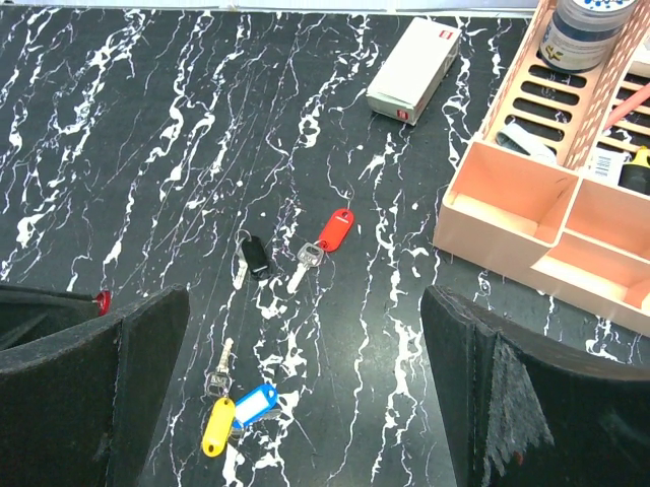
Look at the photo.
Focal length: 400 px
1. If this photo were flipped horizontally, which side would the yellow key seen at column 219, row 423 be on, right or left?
right
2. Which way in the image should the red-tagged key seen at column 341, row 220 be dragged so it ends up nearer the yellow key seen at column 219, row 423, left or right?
left
